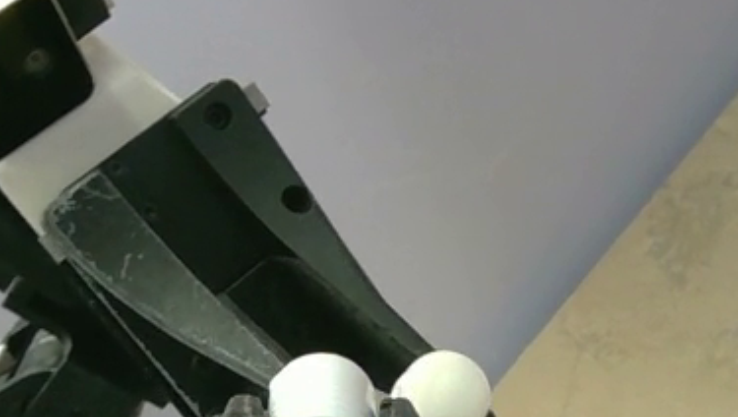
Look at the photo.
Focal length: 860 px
<question>How much distance separates the camera from the surface at column 138, row 77? A rough figure will do.</question>
<answer>About 264 mm</answer>
<question>Estimate the camera's range to the surface at column 494, row 327. A rough figure will do.</question>
<answer>About 835 mm</answer>
<question>Need depth of the surface at column 270, row 18 from the camera. A rough figure will do.</question>
<answer>About 729 mm</answer>
